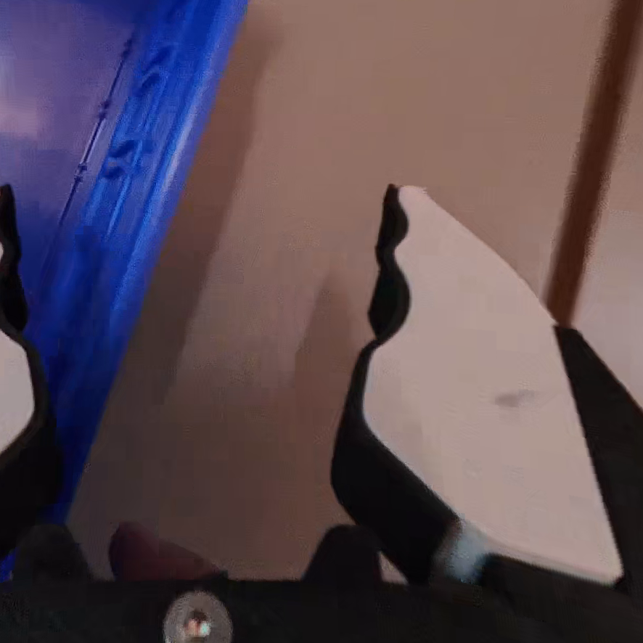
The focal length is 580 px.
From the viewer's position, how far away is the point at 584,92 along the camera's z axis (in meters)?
0.279

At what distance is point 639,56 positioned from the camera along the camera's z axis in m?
0.294

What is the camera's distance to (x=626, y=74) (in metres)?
0.295

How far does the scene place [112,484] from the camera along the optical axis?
0.207 meters

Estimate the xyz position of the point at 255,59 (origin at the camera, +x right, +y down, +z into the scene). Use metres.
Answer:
(-0.025, -0.100, 0.207)

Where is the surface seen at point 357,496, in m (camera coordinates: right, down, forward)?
(0.003, 0.021, 0.082)

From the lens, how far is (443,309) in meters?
0.096

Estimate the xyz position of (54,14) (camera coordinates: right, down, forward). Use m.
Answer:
(-0.088, -0.102, 0.168)

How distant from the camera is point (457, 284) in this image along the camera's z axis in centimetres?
10.2

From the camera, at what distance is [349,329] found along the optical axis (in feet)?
0.796

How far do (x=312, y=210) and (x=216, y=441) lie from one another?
94mm

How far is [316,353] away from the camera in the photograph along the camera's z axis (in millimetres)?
237

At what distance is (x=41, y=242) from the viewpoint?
179 millimetres
